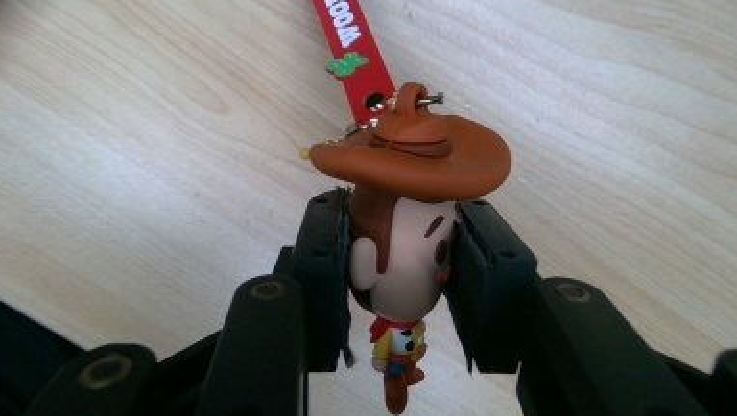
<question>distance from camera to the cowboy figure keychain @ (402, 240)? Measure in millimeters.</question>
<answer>81</answer>
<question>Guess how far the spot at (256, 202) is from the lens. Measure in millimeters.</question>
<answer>193</answer>
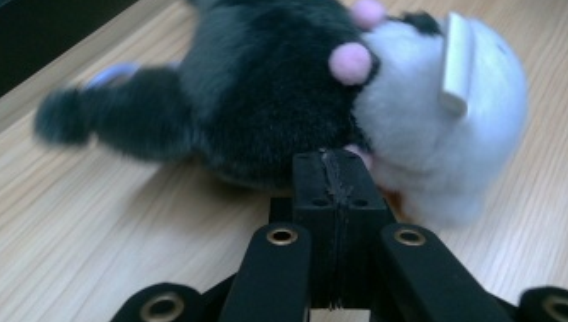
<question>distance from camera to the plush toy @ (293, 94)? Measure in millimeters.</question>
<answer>101</answer>
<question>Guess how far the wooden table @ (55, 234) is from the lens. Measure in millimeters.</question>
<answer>121</answer>
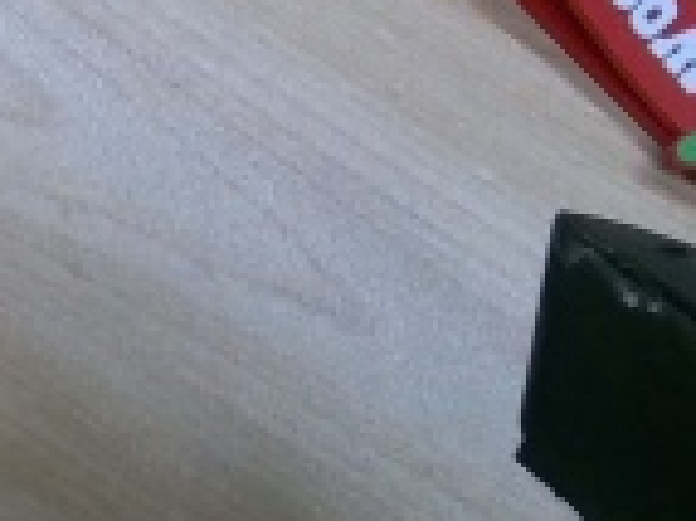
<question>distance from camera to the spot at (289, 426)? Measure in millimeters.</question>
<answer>136</answer>
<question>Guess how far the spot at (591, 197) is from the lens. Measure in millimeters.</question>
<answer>159</answer>
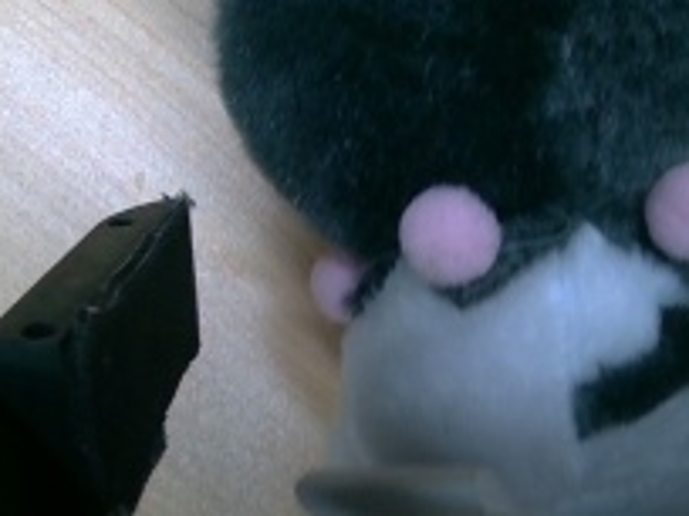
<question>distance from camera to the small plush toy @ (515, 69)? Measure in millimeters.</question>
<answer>62</answer>
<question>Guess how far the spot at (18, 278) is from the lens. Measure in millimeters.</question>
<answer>133</answer>
